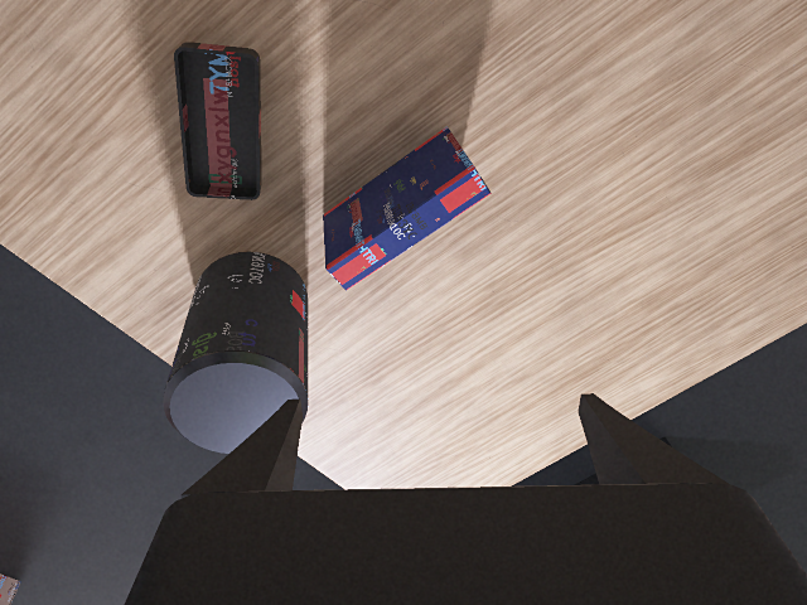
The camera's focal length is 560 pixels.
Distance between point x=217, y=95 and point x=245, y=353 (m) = 0.144 m
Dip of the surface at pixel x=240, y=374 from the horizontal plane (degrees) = 0°
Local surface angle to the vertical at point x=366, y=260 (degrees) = 90°
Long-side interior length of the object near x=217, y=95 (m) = 0.077 m
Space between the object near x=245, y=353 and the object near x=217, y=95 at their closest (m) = 0.040 m
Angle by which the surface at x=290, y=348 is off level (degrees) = 90°
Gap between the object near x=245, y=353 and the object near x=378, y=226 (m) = 0.038 m
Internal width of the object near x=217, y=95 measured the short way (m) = 0.038 m
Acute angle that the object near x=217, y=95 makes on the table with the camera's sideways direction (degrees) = 83°
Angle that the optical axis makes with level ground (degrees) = 55°
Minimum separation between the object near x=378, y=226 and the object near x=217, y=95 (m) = 0.041 m
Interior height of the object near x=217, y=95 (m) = 0.013 m
